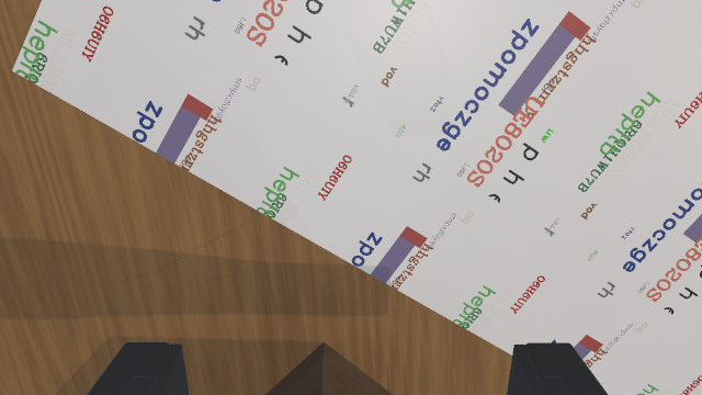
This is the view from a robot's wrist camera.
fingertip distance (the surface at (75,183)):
69 millimeters
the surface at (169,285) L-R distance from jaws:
Left 41 millimeters
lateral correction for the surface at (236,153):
Left
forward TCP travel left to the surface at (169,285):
25 millimeters
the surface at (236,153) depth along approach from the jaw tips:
25 millimeters
